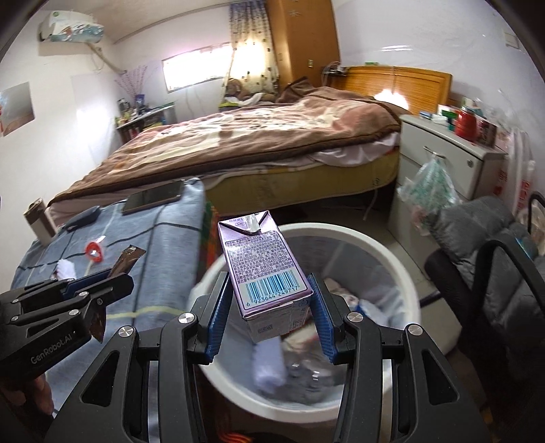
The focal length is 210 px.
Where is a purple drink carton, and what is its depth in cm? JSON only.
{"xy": [273, 291], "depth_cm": 9.9}
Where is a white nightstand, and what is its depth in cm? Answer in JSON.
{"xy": [422, 136], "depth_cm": 53.7}
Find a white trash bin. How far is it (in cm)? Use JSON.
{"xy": [339, 253], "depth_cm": 28.0}
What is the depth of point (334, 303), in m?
0.086
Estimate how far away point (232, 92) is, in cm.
221.8
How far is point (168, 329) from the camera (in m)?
0.066
